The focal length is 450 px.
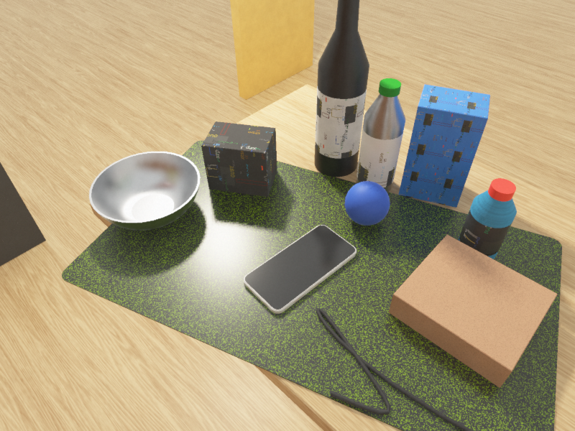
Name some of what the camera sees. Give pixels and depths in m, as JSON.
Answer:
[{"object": "bowl", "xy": [145, 190], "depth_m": 0.741}, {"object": "ball", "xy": [366, 203], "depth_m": 0.641}, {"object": "bottle", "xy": [490, 218], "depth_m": 0.575}, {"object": "box", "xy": [443, 144], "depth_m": 0.643}]

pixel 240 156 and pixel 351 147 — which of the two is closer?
pixel 240 156

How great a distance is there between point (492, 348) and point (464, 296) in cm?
7.1

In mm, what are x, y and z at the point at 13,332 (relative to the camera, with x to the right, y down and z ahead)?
(-934, 400, 1526)

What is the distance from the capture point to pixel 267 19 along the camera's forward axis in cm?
239.9

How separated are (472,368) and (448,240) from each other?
170mm

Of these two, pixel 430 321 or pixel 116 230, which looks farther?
pixel 116 230

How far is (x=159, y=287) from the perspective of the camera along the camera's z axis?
60.9cm

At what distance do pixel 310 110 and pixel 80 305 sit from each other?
1170 millimetres

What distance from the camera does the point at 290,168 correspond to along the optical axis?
78.8 cm

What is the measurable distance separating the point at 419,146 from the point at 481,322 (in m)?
0.268

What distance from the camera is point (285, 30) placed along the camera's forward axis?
254.1cm

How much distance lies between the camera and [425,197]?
720 mm

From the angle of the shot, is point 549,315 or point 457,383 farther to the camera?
point 549,315

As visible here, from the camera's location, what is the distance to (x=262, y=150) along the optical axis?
0.677m

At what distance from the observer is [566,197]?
1.971 m

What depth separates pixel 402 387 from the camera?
1.648 ft

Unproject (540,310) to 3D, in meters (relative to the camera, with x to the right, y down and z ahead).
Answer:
(0.298, 0.112, 0.528)
